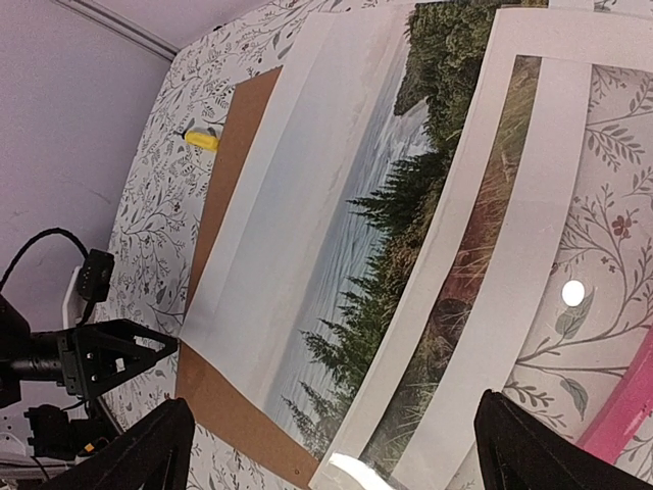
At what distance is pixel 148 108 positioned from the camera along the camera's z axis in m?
0.671

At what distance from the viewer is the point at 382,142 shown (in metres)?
0.258

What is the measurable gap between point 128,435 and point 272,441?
0.222 metres

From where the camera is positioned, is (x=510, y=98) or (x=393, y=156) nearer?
(x=510, y=98)

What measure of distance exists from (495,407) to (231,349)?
0.268 m

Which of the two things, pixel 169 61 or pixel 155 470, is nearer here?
pixel 155 470

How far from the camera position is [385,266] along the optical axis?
0.767ft

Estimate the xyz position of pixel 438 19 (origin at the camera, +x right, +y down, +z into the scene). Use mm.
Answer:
(96, -194, 249)

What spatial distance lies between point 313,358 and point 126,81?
0.714 metres

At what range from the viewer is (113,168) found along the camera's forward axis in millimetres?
638

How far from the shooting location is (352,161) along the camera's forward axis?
0.272m

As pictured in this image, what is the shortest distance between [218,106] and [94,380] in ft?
1.201

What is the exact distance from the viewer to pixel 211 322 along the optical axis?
33.2cm

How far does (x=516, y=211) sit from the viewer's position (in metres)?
0.183

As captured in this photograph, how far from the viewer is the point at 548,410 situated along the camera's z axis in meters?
0.154

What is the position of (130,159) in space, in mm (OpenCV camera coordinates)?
(-436, -183, 665)

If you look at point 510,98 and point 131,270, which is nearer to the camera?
point 510,98
